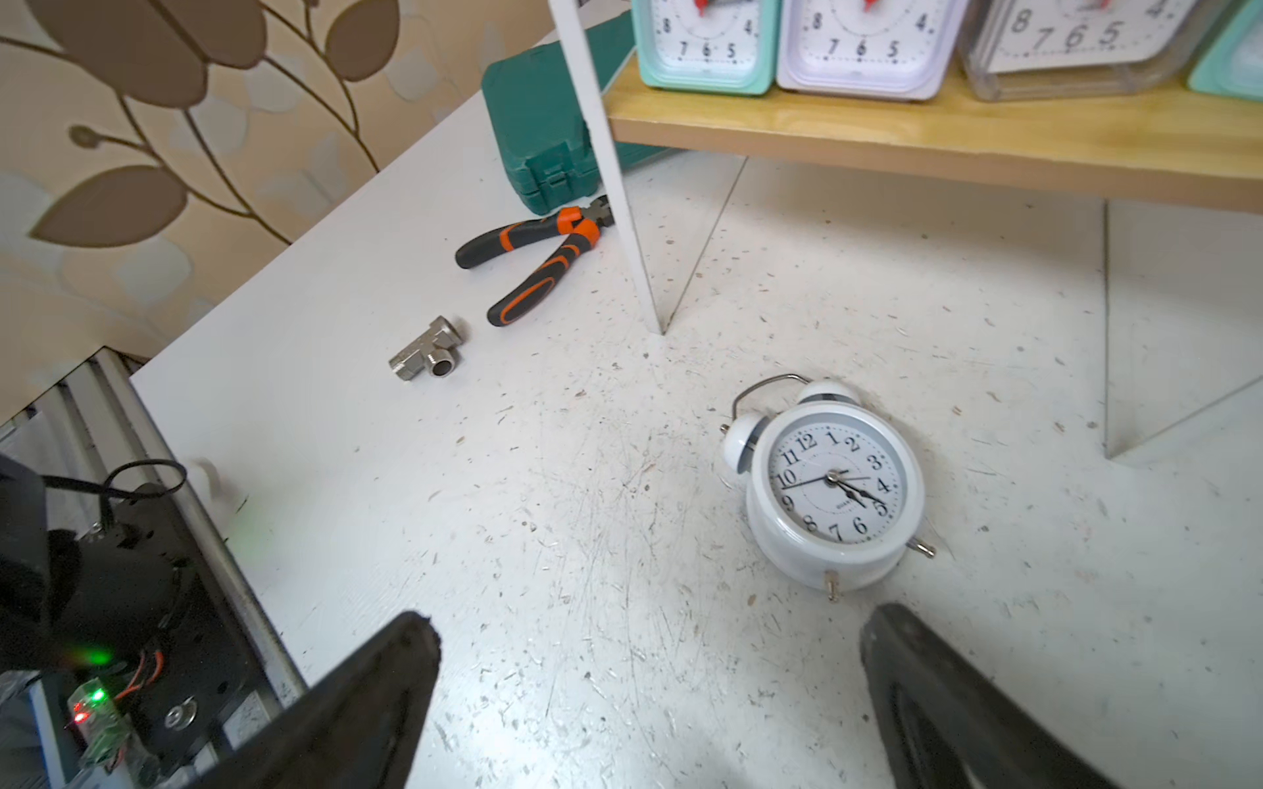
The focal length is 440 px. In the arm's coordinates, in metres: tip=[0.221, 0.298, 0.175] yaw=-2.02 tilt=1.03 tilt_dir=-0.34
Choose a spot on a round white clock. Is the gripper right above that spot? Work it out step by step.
Round white clock: at (857, 47)
Spot straight below the gripper: (700, 665)
Gap right in the image ≈ 0.079 m
Gap up in the image ≈ 0.171 m
Image right, in the arm's axes = (cos(yaw), sin(yaw)) = (cos(-2.02), sin(-2.02)) = (-0.434, -0.901)
Image up, in the arm's axes = (-sin(yaw), cos(yaw)) = (0.901, -0.434)
Move = gap right × image right + gap up × image up = 0.079 × (-0.434, -0.901) + 0.171 × (0.901, -0.434) = (0.120, -0.145) m
Target = tip + move = (0.221, 0.298) + (0.120, -0.145) = (0.341, 0.153) m
Distance to move = √(0.120² + (-0.145)²) = 0.188 m
Lined up (within 0.02 m)? 0.188 ≥ 0.02, so no
